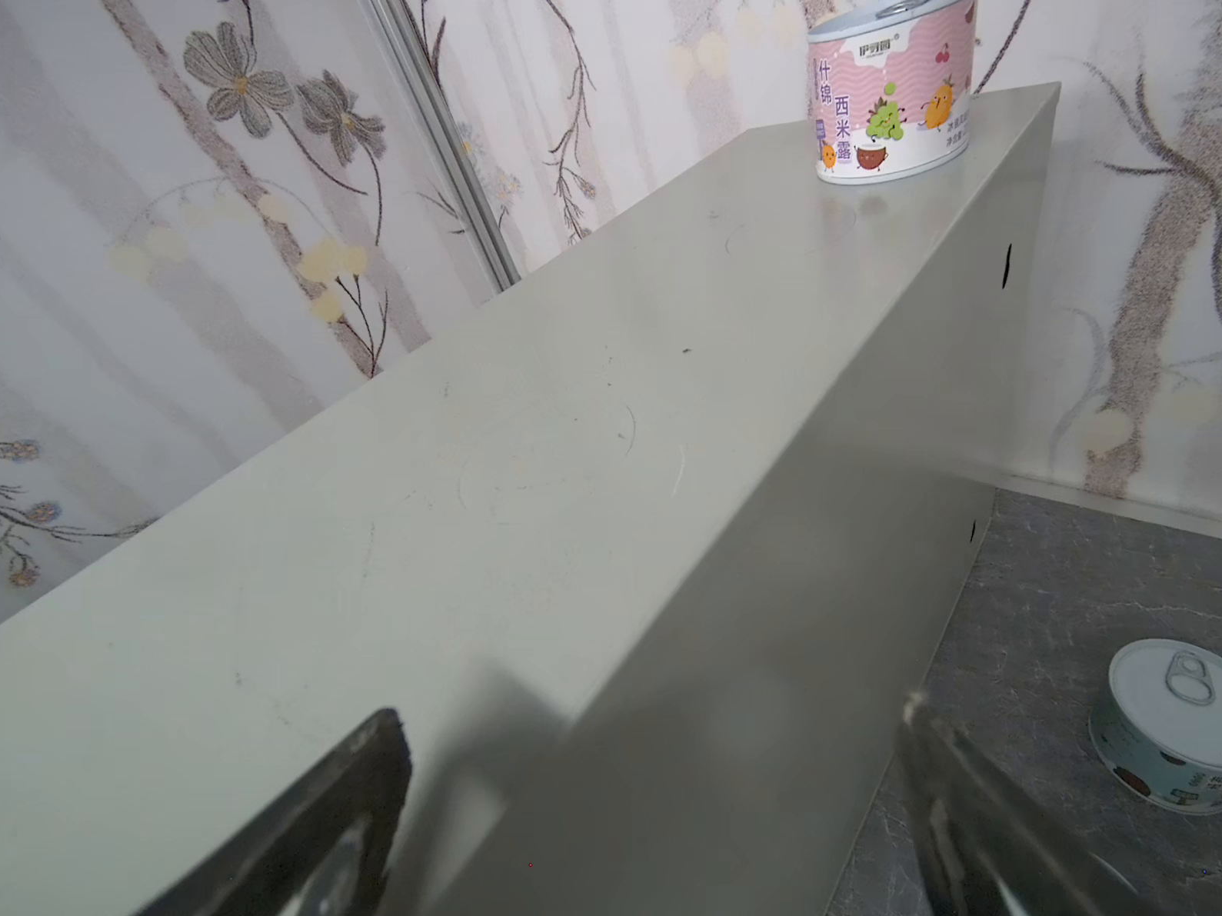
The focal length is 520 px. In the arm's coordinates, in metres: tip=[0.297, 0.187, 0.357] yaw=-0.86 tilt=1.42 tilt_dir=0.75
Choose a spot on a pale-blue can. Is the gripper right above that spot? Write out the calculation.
Pale-blue can: at (1188, 727)
Where the gripper would land: (647, 742)
Offset right in the image ~ 0.248 m
Offset up in the image ~ 0.104 m
Image right, in the arm's axes = (cos(yaw), sin(yaw)) = (cos(-0.86), sin(-0.86)) = (0.652, -0.758)
Image up, in the arm's axes = (-sin(yaw), cos(yaw)) = (0.758, 0.652)
Move = offset right * image right + offset up * image up = 0.248 * (0.652, -0.758) + 0.104 * (0.758, 0.652) = (0.241, -0.120) m
Goal = tip + move = (0.297, 0.187) + (0.241, -0.120) = (0.538, 0.067) m
Distance to move = sqrt(0.241**2 + (-0.120)**2) = 0.269 m
Lined up (within 0.02 m)? 0.269 >= 0.02, so no
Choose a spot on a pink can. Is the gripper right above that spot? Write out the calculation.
Pink can: at (892, 97)
Where the gripper would land: (647, 742)
Offset right in the image ~ 0.130 m
Offset up in the image ~ 0.232 m
Image right, in the arm's axes = (cos(yaw), sin(yaw)) = (cos(-0.86), sin(-0.86)) = (0.652, -0.758)
Image up, in the arm's axes = (-sin(yaw), cos(yaw)) = (0.758, 0.652)
Move = offset right * image right + offset up * image up = 0.130 * (0.652, -0.758) + 0.232 * (0.758, 0.652) = (0.261, 0.053) m
Goal = tip + move = (0.297, 0.187) + (0.261, 0.053) = (0.558, 0.240) m
Distance to move = sqrt(0.261**2 + 0.053**2) = 0.266 m
Lined up (within 0.02 m)? 0.266 >= 0.02, so no
